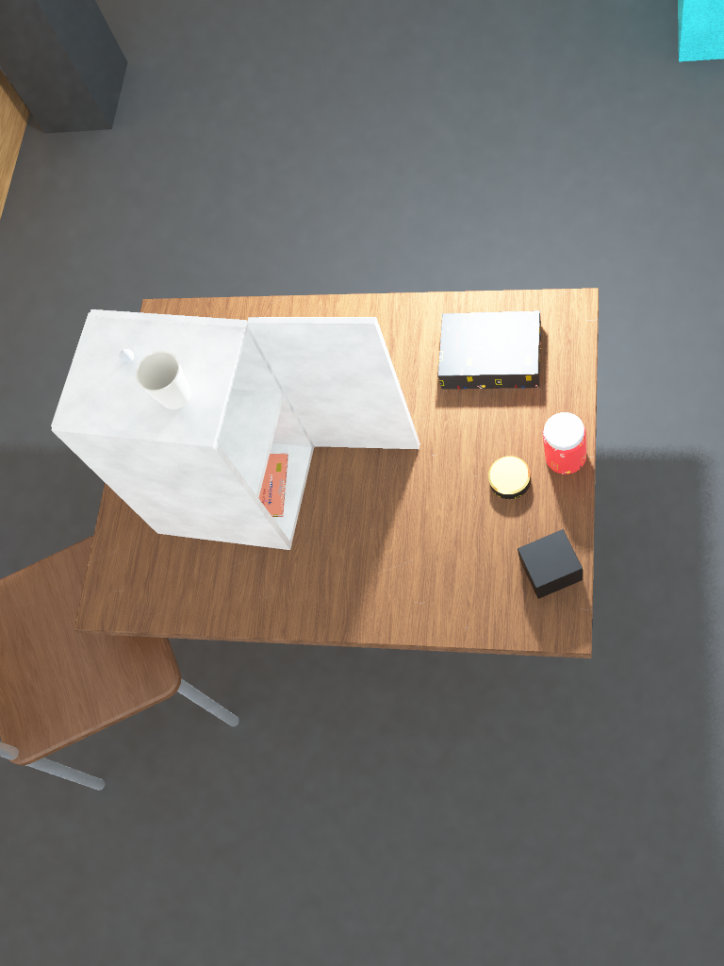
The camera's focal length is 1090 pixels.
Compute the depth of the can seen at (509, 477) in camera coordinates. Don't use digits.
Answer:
two hundred twenty centimetres
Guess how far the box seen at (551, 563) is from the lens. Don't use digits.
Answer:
two hundred eight centimetres
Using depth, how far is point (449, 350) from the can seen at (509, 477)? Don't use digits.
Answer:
thirty-two centimetres
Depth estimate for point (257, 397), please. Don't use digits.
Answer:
two hundred thirteen centimetres
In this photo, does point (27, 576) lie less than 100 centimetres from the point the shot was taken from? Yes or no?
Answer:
no
